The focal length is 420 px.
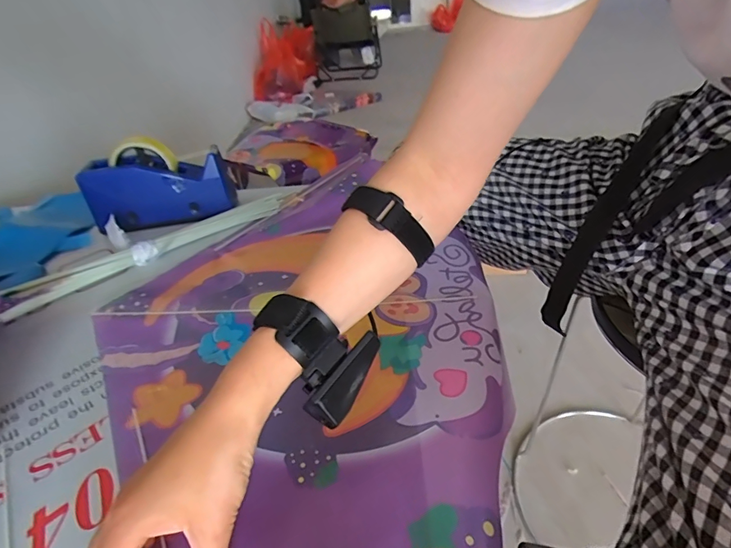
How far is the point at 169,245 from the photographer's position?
0.59m

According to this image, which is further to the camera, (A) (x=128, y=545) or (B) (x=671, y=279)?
(B) (x=671, y=279)

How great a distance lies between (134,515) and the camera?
225 mm

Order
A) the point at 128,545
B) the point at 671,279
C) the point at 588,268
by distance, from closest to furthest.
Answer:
the point at 128,545 → the point at 671,279 → the point at 588,268

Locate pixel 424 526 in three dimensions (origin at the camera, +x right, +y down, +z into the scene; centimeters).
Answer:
(3.9, 16.9, 27.9)

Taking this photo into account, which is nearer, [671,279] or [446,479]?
[446,479]

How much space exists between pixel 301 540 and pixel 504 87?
1.043 ft

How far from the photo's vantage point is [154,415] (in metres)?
0.37

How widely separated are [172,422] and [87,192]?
42.1 centimetres

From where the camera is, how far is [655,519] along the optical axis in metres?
0.26

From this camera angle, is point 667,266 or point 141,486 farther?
point 667,266

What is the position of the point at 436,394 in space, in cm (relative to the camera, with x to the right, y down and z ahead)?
(6.2, 10.4, 36.3)

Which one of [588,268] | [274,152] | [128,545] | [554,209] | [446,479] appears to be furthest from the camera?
[274,152]

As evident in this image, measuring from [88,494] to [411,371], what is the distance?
0.886 ft

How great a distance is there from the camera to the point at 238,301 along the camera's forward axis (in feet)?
1.58

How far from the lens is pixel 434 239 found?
0.32 meters

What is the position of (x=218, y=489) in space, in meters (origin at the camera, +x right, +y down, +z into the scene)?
(-0.083, 0.122, 0.238)

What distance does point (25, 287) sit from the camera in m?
0.51

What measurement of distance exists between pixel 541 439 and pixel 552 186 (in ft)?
1.74

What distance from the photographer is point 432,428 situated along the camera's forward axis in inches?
13.23

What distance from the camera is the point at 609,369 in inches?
35.47

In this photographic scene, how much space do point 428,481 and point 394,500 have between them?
2.8 cm

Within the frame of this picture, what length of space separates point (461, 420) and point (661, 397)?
14.7 cm
